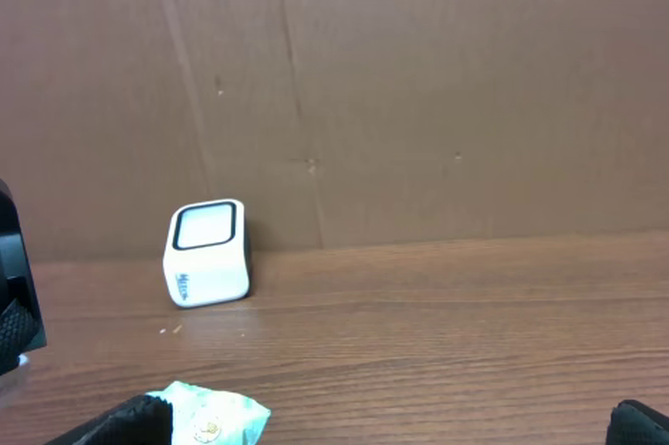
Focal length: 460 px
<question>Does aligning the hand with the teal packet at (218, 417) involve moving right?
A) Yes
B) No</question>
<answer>B) No</answer>
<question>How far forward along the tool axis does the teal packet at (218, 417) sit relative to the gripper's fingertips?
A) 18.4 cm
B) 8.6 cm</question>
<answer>B) 8.6 cm</answer>
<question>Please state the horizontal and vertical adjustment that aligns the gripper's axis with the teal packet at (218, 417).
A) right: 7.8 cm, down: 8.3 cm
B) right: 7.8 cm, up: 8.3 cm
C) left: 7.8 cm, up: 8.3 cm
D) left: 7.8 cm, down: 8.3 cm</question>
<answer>D) left: 7.8 cm, down: 8.3 cm</answer>
